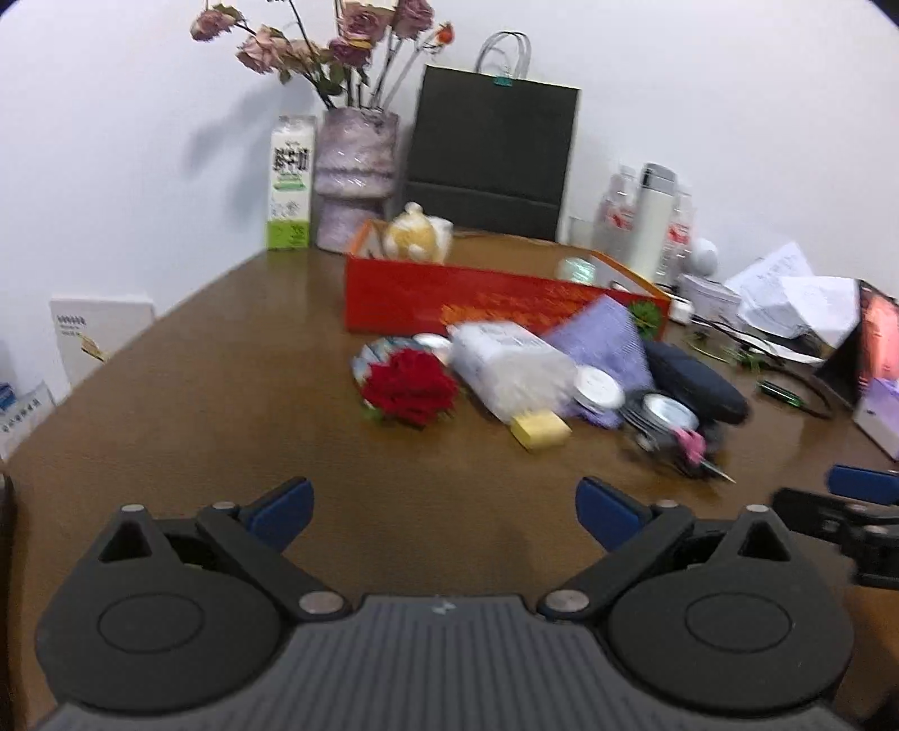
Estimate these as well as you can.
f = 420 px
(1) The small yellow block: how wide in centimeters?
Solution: 2.3
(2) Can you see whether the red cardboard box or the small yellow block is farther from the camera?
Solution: red cardboard box
